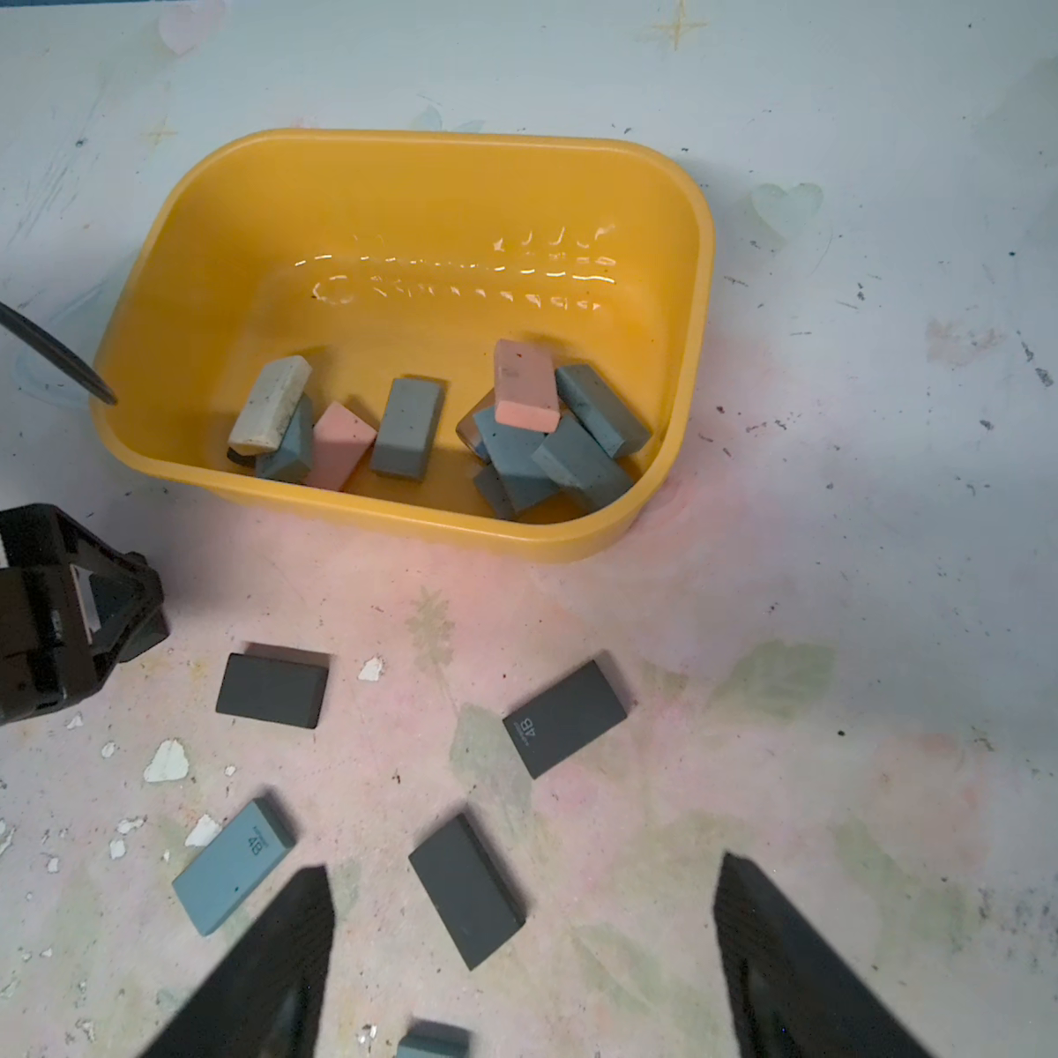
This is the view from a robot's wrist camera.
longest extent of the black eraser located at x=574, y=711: 4 cm
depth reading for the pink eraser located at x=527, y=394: 24 cm
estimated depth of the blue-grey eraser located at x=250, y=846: 24 cm
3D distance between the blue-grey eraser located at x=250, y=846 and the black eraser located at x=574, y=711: 14 cm
